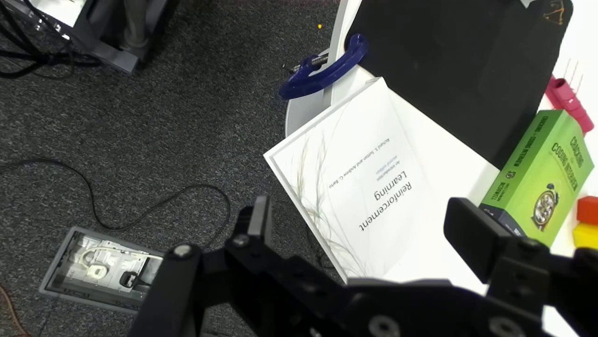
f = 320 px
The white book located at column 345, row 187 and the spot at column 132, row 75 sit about 84 centimeters from each other.
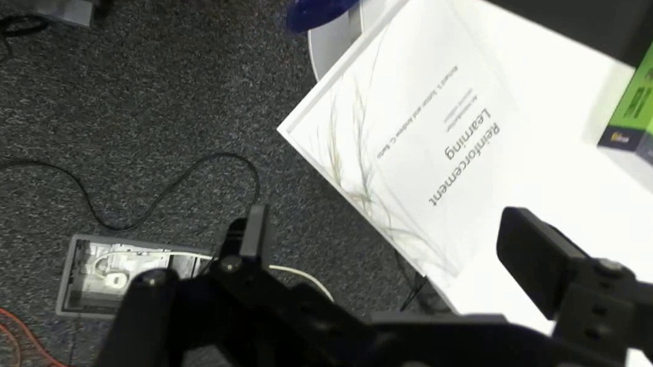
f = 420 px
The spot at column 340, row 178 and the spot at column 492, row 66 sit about 18 centimeters from each other.
